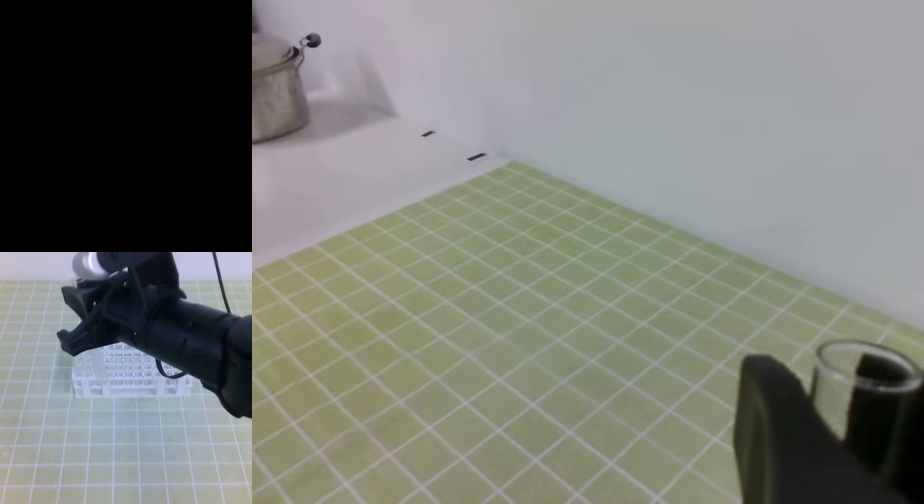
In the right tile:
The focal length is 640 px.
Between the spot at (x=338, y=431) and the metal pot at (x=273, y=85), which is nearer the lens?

spot at (x=338, y=431)

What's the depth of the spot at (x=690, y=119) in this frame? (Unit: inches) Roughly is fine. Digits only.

29

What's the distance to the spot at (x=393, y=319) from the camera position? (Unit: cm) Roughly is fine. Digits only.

68

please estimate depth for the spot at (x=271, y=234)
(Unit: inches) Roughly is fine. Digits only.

34

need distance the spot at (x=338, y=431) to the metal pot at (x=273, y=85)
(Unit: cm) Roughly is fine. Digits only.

79

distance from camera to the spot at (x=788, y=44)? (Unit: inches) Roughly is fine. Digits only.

25

